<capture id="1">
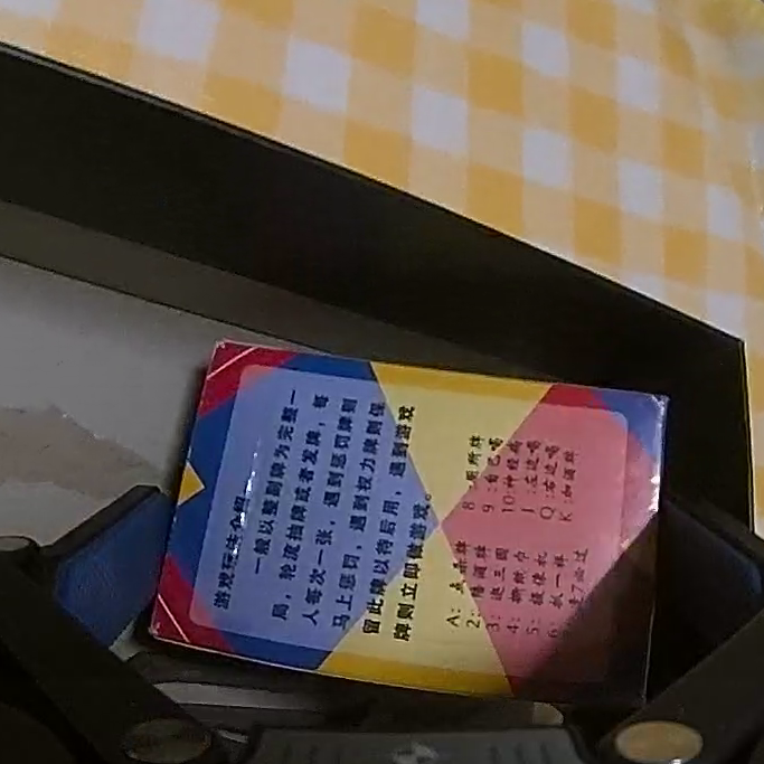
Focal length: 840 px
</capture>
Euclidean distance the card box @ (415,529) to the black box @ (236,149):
68 millimetres
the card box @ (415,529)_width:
55 millimetres
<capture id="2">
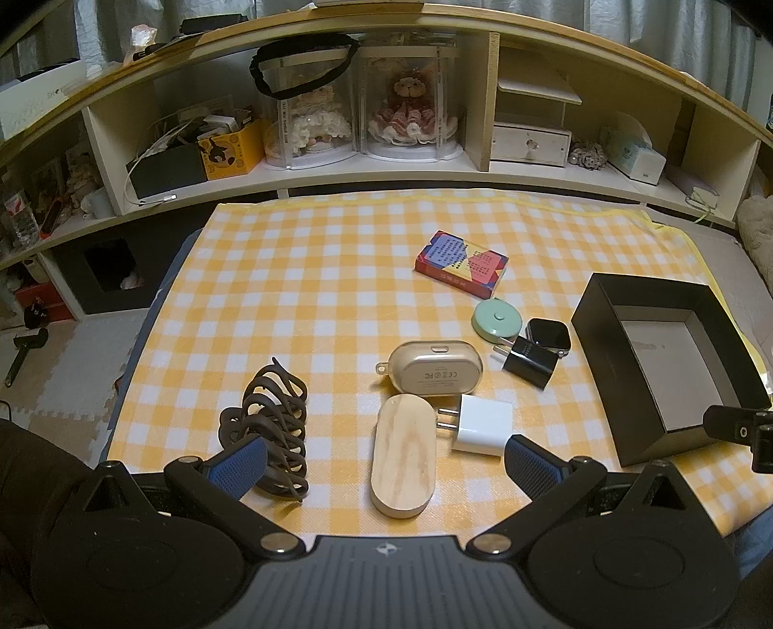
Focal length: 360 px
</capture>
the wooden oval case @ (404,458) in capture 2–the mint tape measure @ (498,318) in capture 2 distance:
171 millimetres
